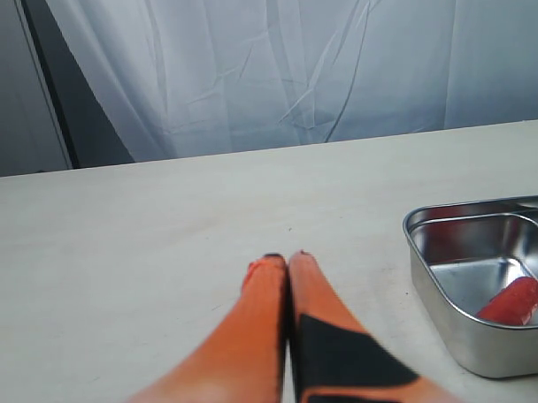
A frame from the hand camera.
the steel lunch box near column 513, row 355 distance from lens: 29.7 cm
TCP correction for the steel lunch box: 15.4 cm to the right, 14.9 cm down
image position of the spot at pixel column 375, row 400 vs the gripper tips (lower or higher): lower
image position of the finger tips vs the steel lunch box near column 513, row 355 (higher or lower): higher
